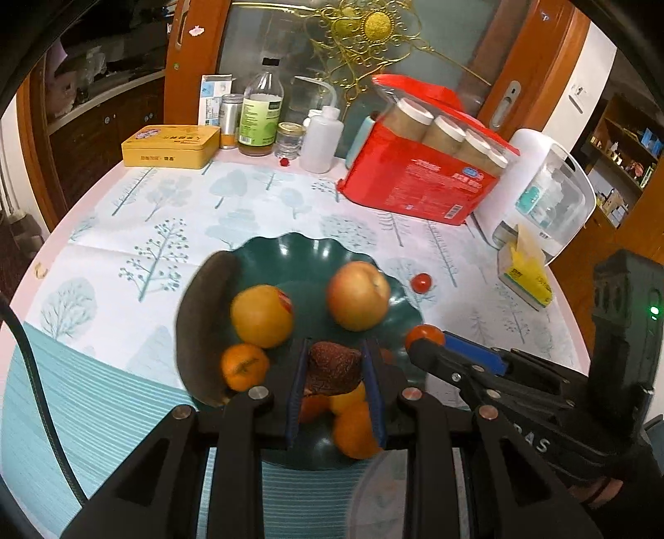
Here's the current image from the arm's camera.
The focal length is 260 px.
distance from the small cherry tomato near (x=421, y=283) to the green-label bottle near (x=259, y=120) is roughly 38.0 cm
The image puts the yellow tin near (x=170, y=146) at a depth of 32.4 cm.
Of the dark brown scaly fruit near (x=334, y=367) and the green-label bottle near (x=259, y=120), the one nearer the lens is the dark brown scaly fruit.
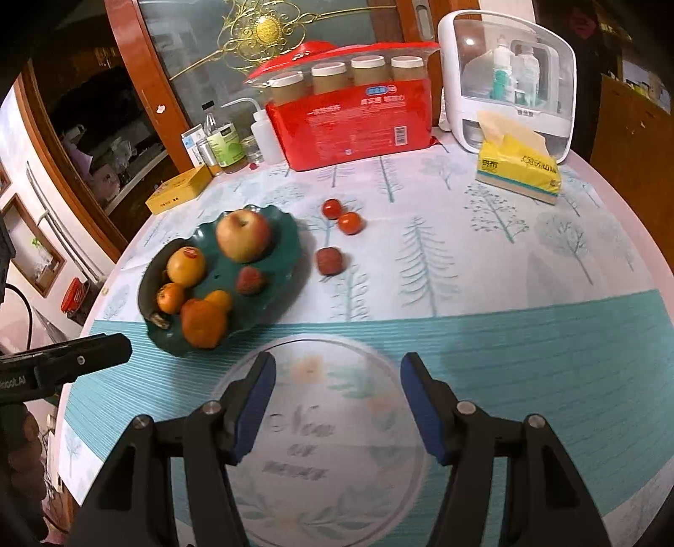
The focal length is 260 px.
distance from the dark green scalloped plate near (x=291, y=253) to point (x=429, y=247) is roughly 15.3 cm
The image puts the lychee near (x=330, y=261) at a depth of 25.7 cm.
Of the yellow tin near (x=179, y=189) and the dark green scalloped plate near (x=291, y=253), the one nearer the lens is the dark green scalloped plate.
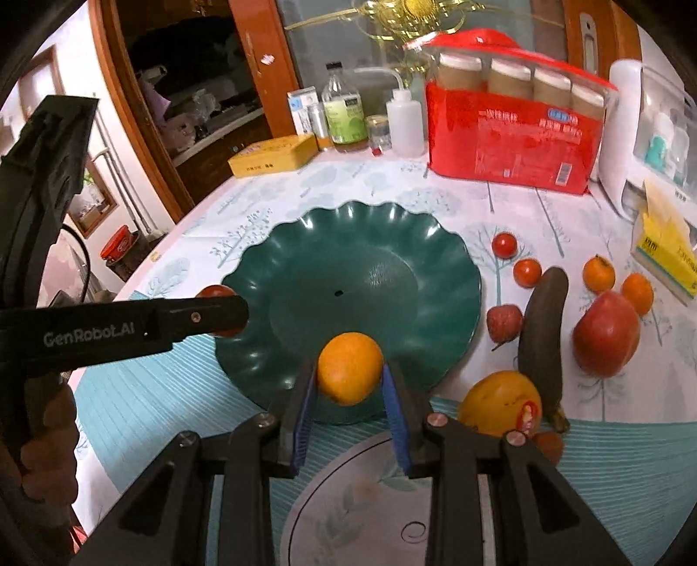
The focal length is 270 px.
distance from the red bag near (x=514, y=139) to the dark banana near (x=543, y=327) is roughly 26.8 cm
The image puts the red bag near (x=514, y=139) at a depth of 25.9 cm.
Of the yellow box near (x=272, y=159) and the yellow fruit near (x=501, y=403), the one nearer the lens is the yellow fruit.
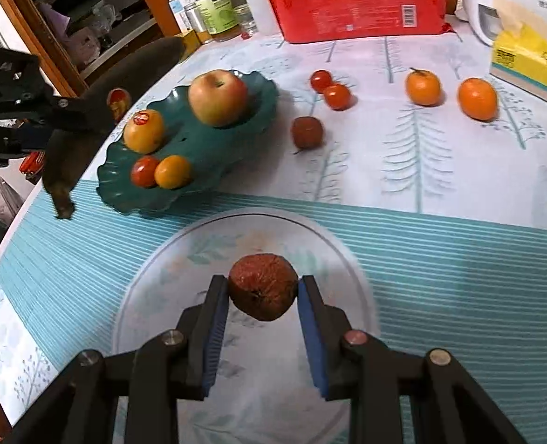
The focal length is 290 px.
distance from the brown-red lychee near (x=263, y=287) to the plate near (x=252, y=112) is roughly 24.4 cm
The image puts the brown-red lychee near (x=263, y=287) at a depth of 11.0 cm.
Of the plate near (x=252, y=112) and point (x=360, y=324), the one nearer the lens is point (x=360, y=324).
